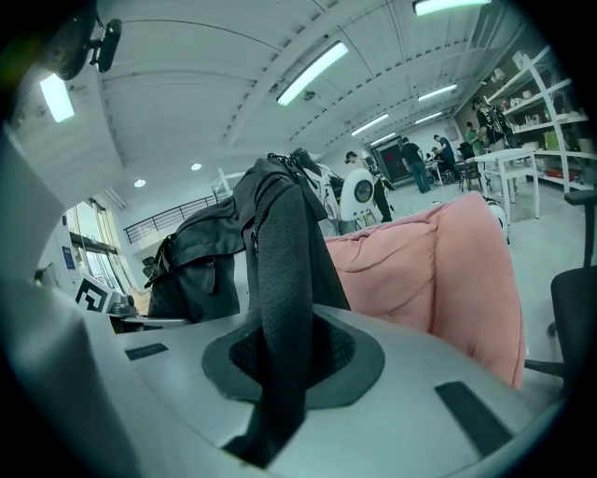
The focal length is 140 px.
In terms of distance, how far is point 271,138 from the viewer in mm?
3063

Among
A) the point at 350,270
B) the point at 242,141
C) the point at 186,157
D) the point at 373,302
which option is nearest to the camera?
the point at 373,302

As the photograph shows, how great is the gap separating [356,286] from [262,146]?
12.180 feet

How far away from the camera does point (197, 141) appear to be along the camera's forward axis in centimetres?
194.4

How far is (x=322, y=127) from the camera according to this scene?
130.62 inches

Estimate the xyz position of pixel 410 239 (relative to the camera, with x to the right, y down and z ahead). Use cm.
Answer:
(25.7, 0.6, 27.3)

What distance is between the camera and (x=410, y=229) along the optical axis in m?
0.281

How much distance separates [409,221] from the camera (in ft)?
0.968

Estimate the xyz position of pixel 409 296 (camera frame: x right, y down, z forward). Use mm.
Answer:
(249, 133, 252)

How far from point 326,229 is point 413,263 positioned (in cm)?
103.4

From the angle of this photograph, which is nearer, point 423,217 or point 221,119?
point 423,217

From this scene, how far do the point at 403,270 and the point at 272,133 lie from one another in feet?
12.239

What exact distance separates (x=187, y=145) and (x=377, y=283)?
3221 millimetres

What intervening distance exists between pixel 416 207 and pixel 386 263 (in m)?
3.238

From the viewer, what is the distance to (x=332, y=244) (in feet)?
1.436

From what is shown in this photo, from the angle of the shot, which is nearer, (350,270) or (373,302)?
(373,302)

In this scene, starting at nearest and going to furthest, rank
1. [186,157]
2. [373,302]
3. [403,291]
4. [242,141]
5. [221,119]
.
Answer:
[403,291], [373,302], [221,119], [186,157], [242,141]

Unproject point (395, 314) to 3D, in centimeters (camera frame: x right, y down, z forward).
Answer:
(23.0, 18.2, 26.9)

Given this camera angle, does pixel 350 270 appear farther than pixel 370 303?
Yes

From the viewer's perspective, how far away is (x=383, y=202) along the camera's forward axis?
92.17 inches

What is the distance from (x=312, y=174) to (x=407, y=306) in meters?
1.180

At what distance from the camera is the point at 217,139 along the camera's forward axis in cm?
221.5

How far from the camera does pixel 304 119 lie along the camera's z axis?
2.746 m
